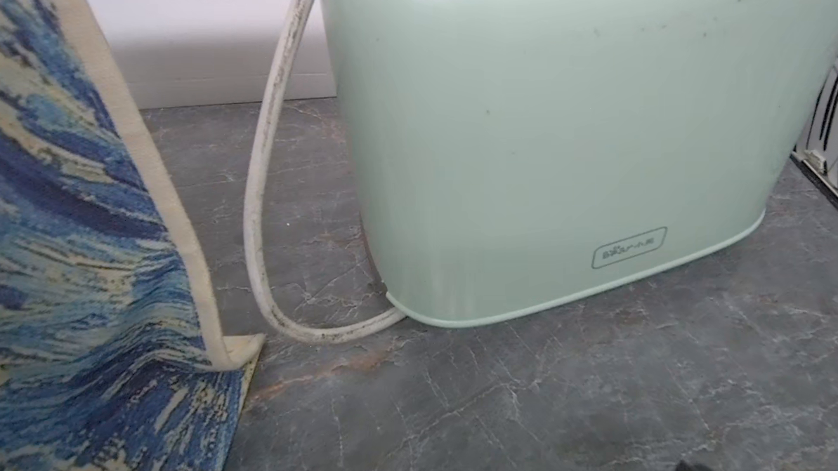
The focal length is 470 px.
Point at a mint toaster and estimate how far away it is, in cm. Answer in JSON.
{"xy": [554, 131], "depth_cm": 17.1}
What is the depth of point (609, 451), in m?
0.197
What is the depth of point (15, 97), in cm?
12.6
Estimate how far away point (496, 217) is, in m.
0.190
